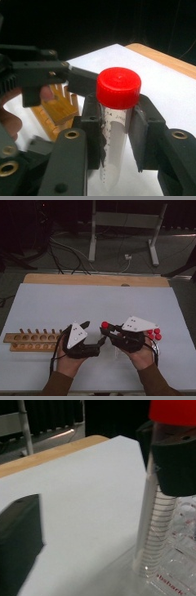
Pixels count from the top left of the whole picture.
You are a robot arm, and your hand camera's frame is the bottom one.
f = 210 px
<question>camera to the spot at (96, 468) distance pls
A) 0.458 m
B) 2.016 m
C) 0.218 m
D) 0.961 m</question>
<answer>A</answer>
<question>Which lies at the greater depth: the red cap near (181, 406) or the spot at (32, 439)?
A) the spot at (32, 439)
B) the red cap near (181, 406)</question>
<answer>A</answer>
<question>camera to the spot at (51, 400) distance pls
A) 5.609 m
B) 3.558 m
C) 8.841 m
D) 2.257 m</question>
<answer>D</answer>
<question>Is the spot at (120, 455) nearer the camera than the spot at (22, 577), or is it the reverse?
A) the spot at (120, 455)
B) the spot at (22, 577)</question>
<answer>B</answer>
